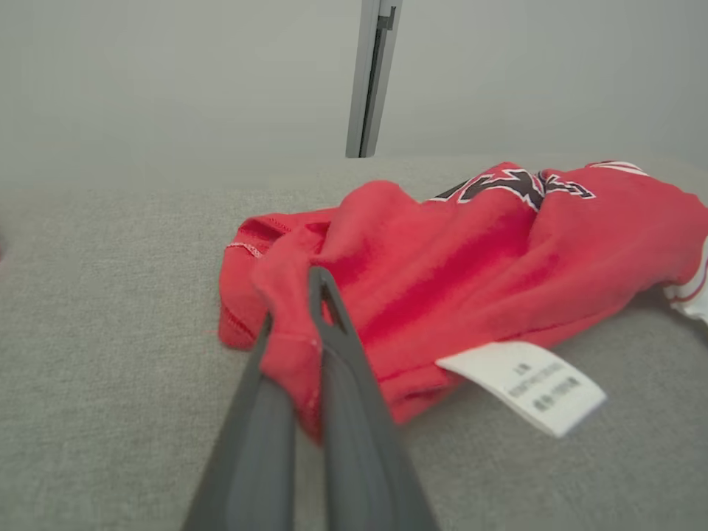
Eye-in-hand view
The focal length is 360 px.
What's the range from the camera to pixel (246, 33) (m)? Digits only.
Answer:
0.537
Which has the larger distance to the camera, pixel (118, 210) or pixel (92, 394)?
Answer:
pixel (118, 210)
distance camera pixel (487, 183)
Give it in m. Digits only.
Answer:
0.230
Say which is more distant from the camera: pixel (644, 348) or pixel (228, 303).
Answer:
pixel (644, 348)
